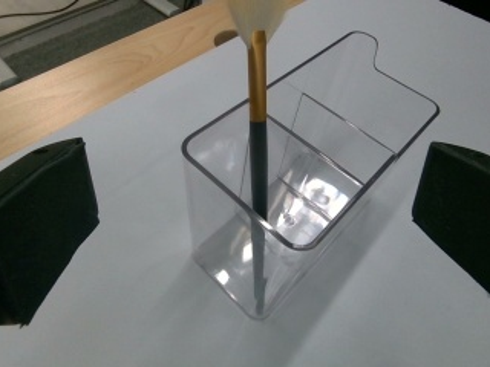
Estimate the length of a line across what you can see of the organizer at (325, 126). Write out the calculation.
Physical size ≈ 15.2 cm
Edges: (193, 258), (391, 78)
Size in the image = √((391 - 193)² + (258 - 78)²) = 268 px
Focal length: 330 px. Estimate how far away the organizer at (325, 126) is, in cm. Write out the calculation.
Depth = focal length × physical size / size in the image = 330 × 15.2 / 268 = 18.7 cm
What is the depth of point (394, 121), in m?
0.190
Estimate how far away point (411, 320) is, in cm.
19.3
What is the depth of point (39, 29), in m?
1.447
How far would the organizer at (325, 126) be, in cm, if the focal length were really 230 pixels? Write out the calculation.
Depth = focal length × physical size / size in the image = 230 × 15.2 / 268 = 13.0 cm
